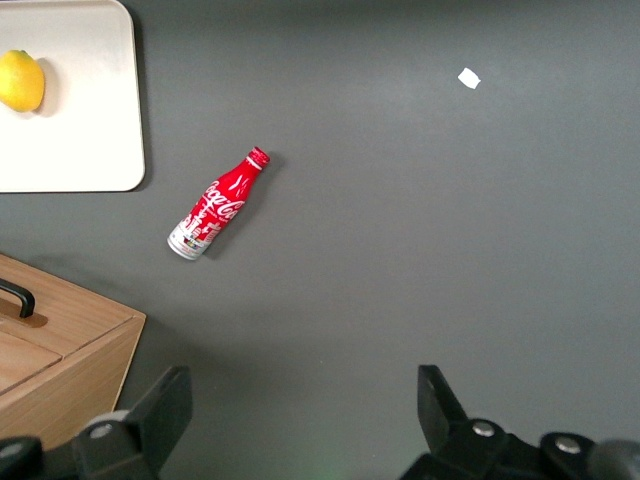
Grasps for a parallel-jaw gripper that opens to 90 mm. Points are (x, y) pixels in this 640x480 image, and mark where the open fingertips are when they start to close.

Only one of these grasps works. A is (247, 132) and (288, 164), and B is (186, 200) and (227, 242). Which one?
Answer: B

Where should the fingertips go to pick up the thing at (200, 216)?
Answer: [[203, 187], [240, 221]]

